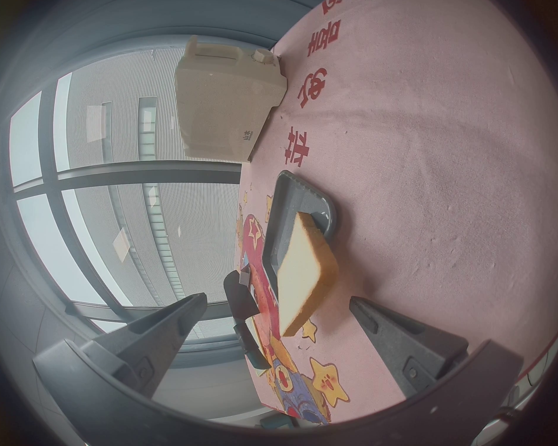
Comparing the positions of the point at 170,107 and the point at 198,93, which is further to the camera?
the point at 170,107

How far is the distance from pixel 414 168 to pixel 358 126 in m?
0.051

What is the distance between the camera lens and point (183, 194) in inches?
30.92

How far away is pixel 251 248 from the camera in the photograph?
37.0 centimetres

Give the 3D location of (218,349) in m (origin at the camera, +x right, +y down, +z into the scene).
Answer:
(-0.807, 1.708, 1.611)

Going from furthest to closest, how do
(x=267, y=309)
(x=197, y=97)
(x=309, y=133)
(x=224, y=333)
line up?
(x=224, y=333) → (x=267, y=309) → (x=197, y=97) → (x=309, y=133)

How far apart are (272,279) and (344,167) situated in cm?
17.8

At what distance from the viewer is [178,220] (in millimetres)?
852

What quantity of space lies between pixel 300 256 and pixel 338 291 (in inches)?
1.71

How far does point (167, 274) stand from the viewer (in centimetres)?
104.5

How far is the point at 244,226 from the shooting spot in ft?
1.423

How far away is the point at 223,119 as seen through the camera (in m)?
0.218

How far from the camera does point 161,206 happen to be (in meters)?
0.766

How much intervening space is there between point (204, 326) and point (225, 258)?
51.27 inches

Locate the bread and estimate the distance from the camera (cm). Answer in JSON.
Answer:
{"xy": [306, 270], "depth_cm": 9.7}

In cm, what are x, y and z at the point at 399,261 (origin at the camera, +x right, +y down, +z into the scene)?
(6.7, 2.2, 7.0)

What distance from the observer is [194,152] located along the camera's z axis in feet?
0.937

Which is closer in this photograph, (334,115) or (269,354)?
(334,115)
